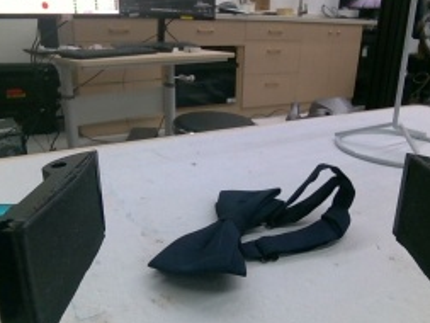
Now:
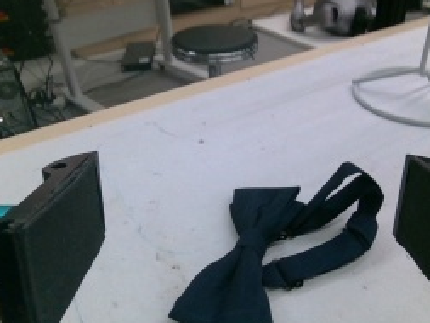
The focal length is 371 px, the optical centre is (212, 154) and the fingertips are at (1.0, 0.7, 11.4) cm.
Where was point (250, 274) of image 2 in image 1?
[228, 236]
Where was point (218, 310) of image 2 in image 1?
[195, 259]
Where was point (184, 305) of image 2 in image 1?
[163, 257]
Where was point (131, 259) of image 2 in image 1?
[117, 234]
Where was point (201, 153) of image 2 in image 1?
[193, 171]
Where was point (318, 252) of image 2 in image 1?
[294, 235]
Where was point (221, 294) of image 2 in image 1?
[200, 251]
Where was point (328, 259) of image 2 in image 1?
[303, 240]
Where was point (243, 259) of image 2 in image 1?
[222, 227]
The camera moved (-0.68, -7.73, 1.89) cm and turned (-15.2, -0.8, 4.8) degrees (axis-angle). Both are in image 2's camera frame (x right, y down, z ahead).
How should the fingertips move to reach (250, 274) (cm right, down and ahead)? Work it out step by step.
In image 1: (228, 236)
Lens distortion: small
With the camera's turn undone = (228, 236) rotated by (15.2, 0.8, -4.8) degrees = (235, 135)
Shift in y = 135 - 274 = -139 px
Pixels from centre = 135 - 154 = -19 px
Depth = (focal length * move down - pixels from centre * move ahead) / shift = (371 * (-7.73) - (-19) * 1.89) / (-139) = (-2867.83 - (-35.91)) / (-139) = -2831.92 / (-139) = 20.4 cm
Right of the camera = (x - centre x) * depth / focal length = (250 - 212) * 20.4 / 371 = 2.1 cm
Down from the camera = (y - centre y) * depth / focal length = (274 - 154) * 20.4 / 371 = 6.6 cm
Offset = (right, down, depth) - fingertips = (2.1, 6.6, 20.4) - (1.0, 0.7, 11.4) = (1.1, 5.9, 9.0) cm
Between the fingers? no
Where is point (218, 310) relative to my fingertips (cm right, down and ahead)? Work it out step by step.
In image 1: (195, 259)
Lens distortion: small
With the camera's turn undone = (195, 259) rotated by (15.2, 0.8, -4.8) degrees = (205, 159)
Shift in y = 159 - 310 = -151 px
Pixels from centre = 159 - 154 = 5 px
Depth = (focal length * move down - pixels from centre * move ahead) / shift = (371 * (-7.73) - 5 * 1.89) / (-151) = (-2867.83 - 9.45) / (-151) = -2877.28 / (-151) = 19.1 cm
Right of the camera = (x - centre x) * depth / focal length = (218 - 212) * 19.1 / 371 = 0.3 cm
Down from the camera = (y - centre y) * depth / focal length = (310 - 154) * 19.1 / 371 = 8.0 cm
Offset = (right, down, depth) - fingertips = (0.3, 8.0, 19.1) - (1.0, 0.7, 11.4) = (-0.7, 7.3, 7.7) cm
Between the fingers? no
